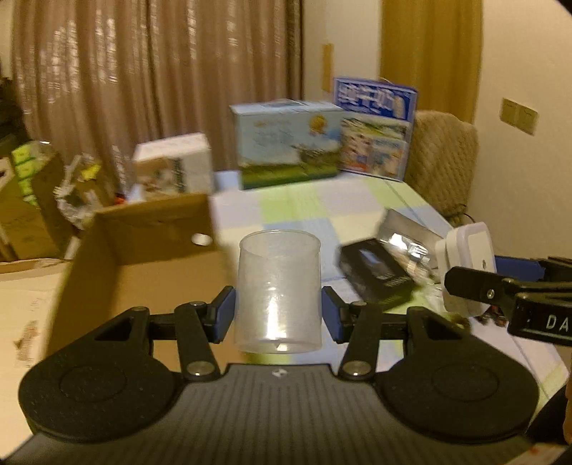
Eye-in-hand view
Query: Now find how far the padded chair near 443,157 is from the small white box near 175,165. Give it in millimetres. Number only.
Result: 883
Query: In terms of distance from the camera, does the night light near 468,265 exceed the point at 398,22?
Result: No.
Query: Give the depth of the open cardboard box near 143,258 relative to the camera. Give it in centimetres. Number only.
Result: 44.9
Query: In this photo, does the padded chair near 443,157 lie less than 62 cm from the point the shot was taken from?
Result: No.
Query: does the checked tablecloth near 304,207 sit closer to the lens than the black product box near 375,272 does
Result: No.
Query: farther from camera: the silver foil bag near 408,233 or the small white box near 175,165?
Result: small white box
